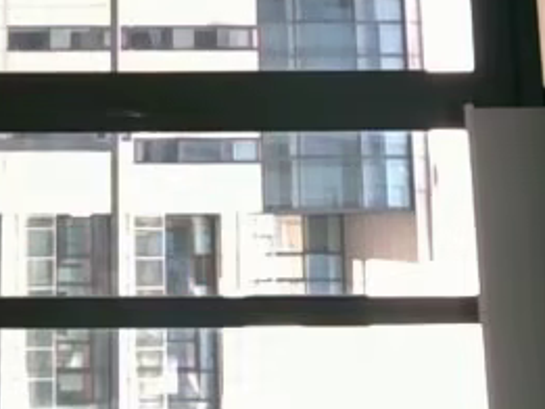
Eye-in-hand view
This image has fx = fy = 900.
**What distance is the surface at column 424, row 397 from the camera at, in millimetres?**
It's 2064 mm away.

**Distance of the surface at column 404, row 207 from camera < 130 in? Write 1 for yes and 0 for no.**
1

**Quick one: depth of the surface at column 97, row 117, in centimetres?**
About 196.7 cm.

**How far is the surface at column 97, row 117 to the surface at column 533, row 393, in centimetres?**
Around 105.6 cm, point to point.

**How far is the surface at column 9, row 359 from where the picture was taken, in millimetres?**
I'd estimate 1949 mm.

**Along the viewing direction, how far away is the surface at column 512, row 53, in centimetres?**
207.7 cm from the camera.

